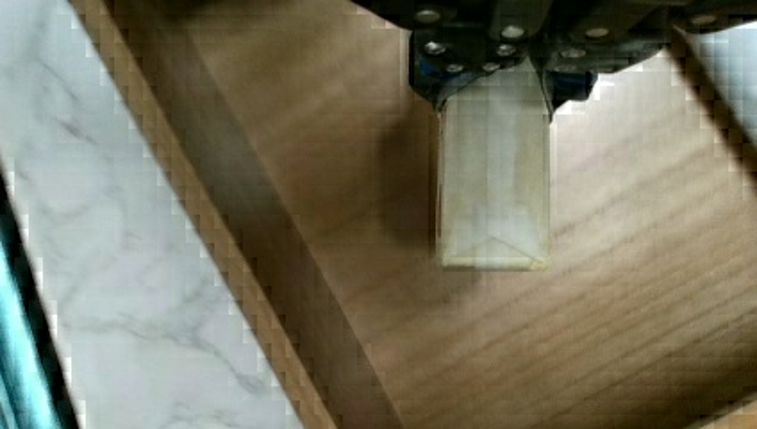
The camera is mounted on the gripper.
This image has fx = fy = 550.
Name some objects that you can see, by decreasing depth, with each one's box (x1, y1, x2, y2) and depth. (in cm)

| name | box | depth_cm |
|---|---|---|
| shiny teal object | [0, 181, 77, 429] | 27.8 |
| brown wooden tray | [73, 0, 757, 429] | 23.4 |

